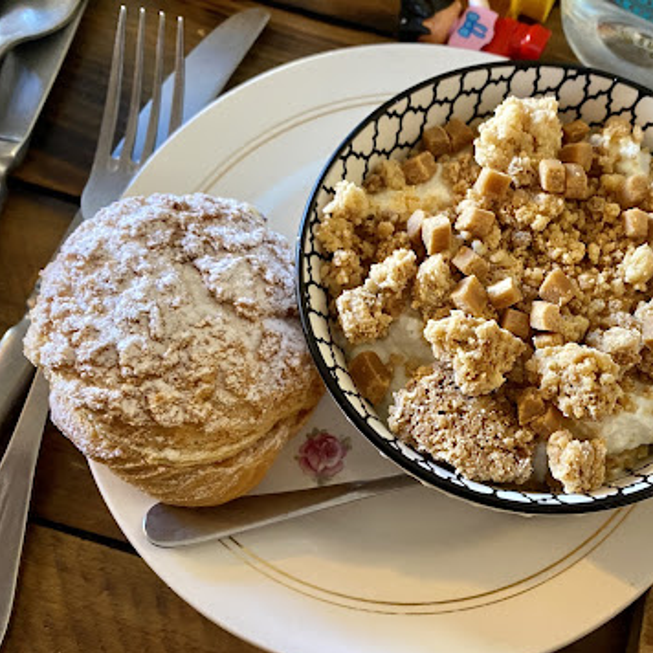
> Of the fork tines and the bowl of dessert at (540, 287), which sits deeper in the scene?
The fork tines.
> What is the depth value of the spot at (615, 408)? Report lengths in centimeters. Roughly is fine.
Around 38 cm.
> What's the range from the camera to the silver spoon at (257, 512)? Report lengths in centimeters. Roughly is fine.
Around 39 cm.
